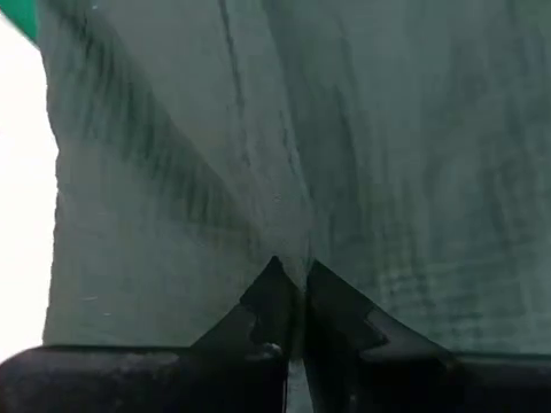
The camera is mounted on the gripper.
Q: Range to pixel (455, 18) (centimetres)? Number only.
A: 14.3
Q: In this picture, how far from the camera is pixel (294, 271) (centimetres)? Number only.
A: 9.5
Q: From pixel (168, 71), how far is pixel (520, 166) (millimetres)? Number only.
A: 140
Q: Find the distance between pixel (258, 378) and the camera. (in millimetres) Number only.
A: 36
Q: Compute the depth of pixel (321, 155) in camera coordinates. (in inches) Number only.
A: 5.8
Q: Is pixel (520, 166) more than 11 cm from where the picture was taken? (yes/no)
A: yes
